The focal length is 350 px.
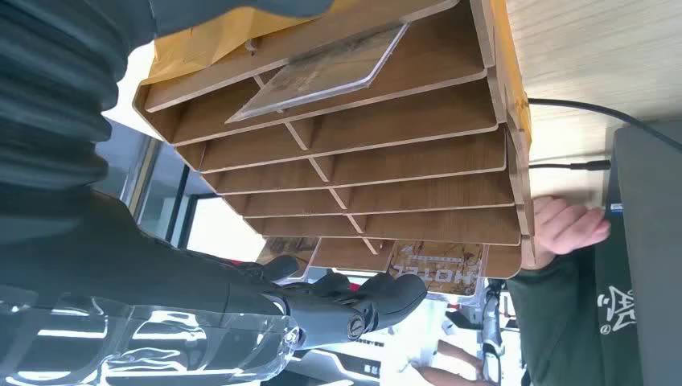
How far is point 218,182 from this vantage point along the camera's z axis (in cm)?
25.9

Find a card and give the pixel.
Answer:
(321,72)

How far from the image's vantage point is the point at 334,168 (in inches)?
8.14
